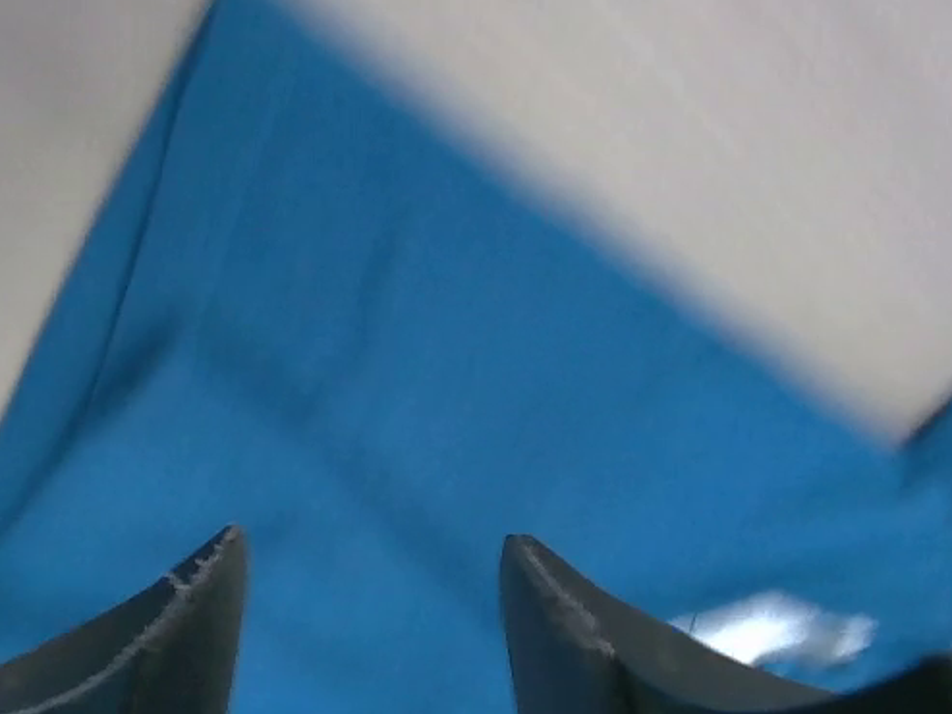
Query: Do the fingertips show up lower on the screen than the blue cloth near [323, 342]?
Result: yes
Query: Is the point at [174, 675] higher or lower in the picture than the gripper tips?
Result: lower
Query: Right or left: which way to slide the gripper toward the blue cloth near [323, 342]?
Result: left
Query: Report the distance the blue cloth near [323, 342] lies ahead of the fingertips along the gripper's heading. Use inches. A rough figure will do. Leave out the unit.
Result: 4
